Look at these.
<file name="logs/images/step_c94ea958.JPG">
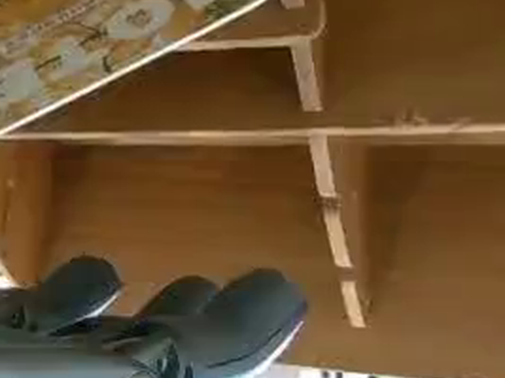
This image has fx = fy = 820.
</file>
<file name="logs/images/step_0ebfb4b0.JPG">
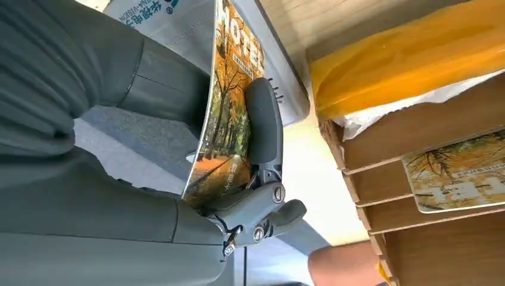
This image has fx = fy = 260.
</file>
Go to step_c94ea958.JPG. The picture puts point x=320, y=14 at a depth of 150 millimeters.
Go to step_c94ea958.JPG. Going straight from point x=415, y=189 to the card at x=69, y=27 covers 136 millimeters.
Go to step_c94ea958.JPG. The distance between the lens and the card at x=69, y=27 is 129 millimeters.
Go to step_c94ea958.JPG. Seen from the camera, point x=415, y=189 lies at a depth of 242 millimeters.
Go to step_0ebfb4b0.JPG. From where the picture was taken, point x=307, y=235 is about 2815 millimeters away.
